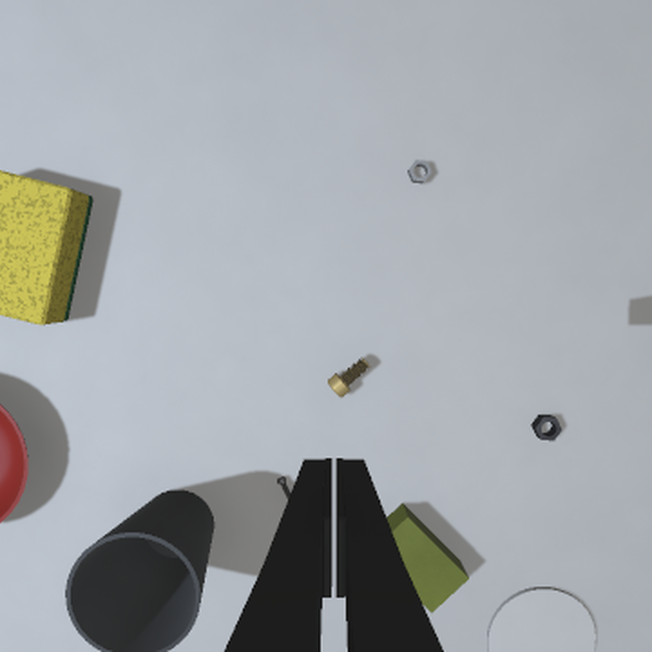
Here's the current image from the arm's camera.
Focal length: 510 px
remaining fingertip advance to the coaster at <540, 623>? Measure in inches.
approx. 11.0 inches
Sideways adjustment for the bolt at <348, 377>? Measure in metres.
0.012 metres right
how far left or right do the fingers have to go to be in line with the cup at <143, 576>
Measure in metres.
0.150 metres left
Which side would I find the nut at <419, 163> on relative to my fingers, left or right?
right
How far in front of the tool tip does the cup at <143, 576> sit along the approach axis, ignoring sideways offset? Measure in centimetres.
approx. 24.7 centimetres
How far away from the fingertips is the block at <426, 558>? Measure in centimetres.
approx. 31.3 centimetres
